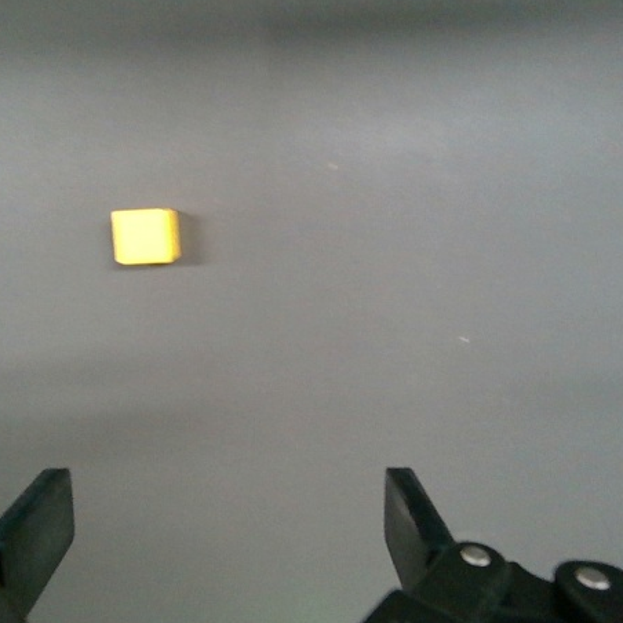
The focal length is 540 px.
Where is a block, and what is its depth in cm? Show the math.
Location: (144, 233)
Endpoints: (144, 210), (147, 264)
Size in pixels = √((147 - 144)² + (264 - 210)²) = 54 px
Physical size ≈ 5.1 cm
Distance = focal length × physical size / size in pixels = 540 × 5.1 / 54 = 51.0 cm
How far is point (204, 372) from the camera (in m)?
0.584
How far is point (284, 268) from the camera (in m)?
0.562
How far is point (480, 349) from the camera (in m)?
0.577
